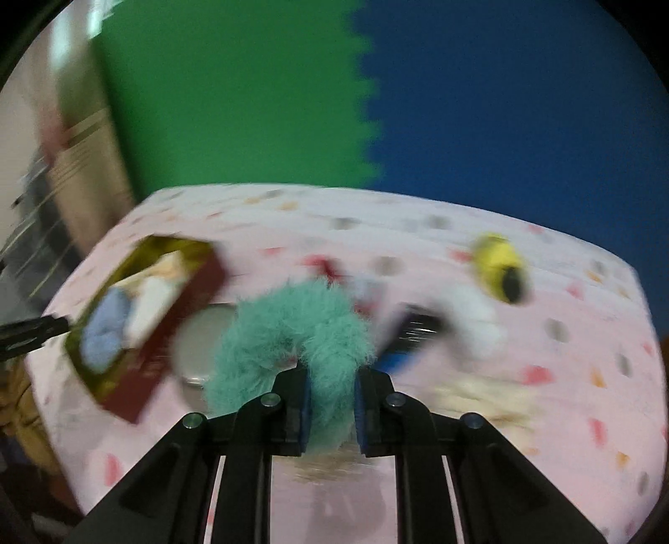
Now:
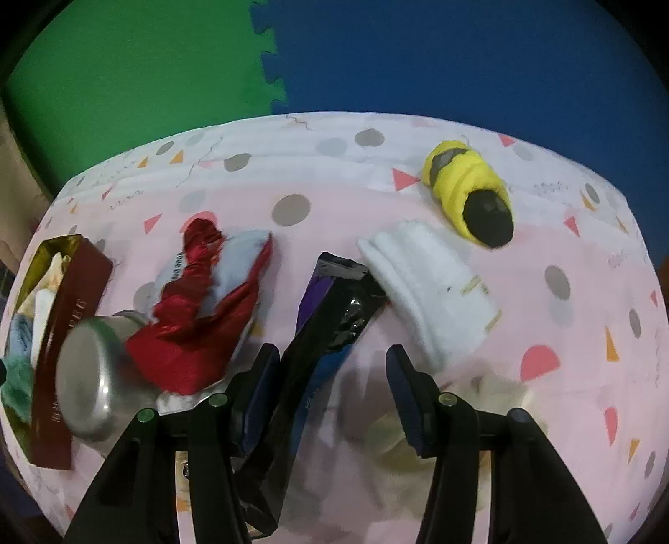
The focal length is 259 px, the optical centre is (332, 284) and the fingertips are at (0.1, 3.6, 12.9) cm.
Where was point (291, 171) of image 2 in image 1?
[385, 239]
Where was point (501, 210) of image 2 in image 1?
[518, 280]
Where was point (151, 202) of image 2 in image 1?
[267, 236]
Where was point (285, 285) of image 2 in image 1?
[381, 312]
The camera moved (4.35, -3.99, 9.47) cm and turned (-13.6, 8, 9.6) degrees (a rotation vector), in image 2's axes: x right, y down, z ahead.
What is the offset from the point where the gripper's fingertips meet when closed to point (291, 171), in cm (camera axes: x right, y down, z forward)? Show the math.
Match in image 1: (385, 239)
Lens distortion: too large to triangulate
Depth by eye ≈ 21.6 cm
Right of the camera ≈ -3.7 cm
Down from the camera ≈ -10.2 cm
From the fingertips = (right, down, depth) − fingertips = (-3.7, -10.2, 21.6) − (0.1, 3.6, 12.9) = (-3.8, -13.8, 8.7) cm
Between the fingers? no
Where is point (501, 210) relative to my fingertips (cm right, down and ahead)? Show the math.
Match in image 1: (518, 280)
Lens distortion: too large to triangulate
Depth by eye ≈ 15.5 cm
Right of the camera ≈ 12.4 cm
Down from the camera ≈ -5.4 cm
From the fingertips = (right, down, depth) − fingertips = (12.4, -5.4, 15.5) − (0.1, 3.6, 12.9) = (12.3, -9.0, 2.6) cm
Between the fingers? no
